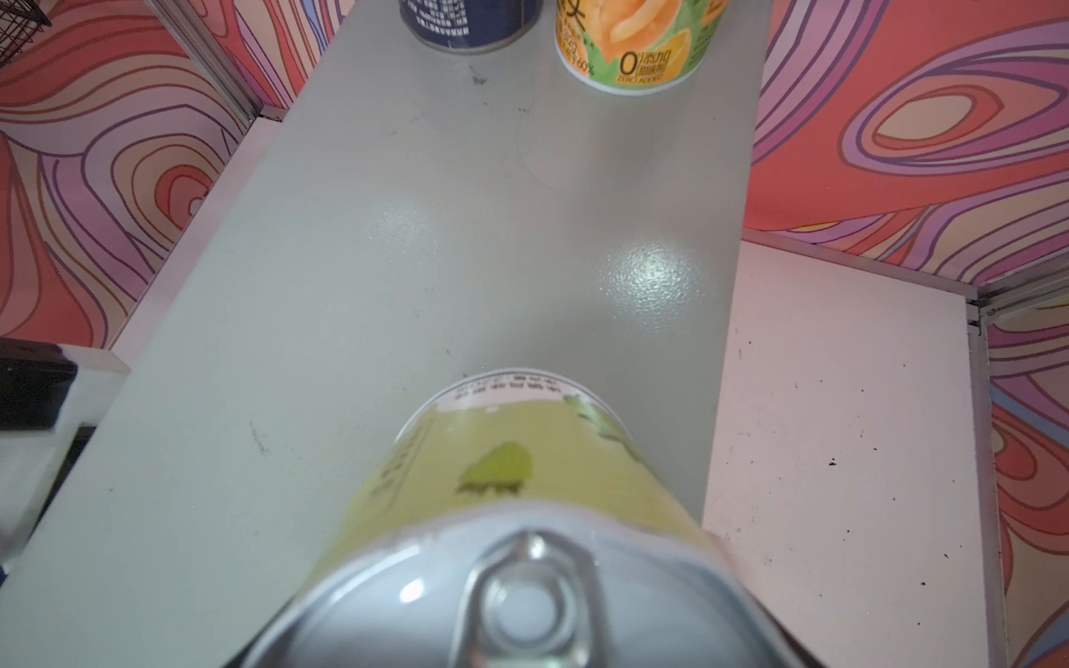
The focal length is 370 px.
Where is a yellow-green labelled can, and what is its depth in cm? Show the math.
Location: (632, 47)
Opposite edges: (557, 47), (707, 47)
Span in the image = 707 - 557 = 150 px
Real span ≈ 6.6 cm
Distance = focal length × real span / span in the image = 370 × 6.6 / 150 = 16.3 cm
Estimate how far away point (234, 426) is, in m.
0.135
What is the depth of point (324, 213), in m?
0.161
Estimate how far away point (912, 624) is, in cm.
39.4
